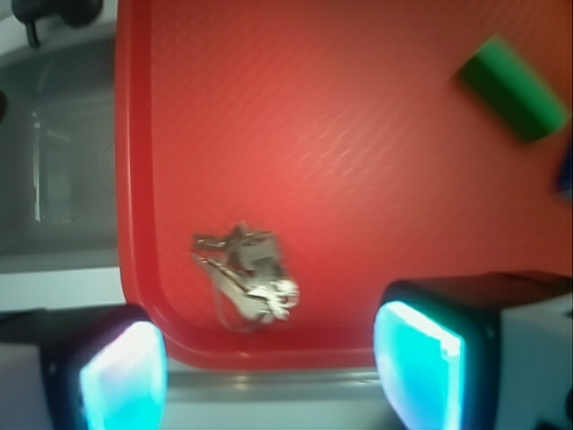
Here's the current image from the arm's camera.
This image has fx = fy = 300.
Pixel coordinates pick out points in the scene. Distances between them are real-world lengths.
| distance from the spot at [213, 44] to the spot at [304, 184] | 4.8 inches |
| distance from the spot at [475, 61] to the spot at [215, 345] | 9.7 inches |
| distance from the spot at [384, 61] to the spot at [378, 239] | 4.8 inches |
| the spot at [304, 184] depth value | 7.8 inches |
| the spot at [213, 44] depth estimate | 8.2 inches |
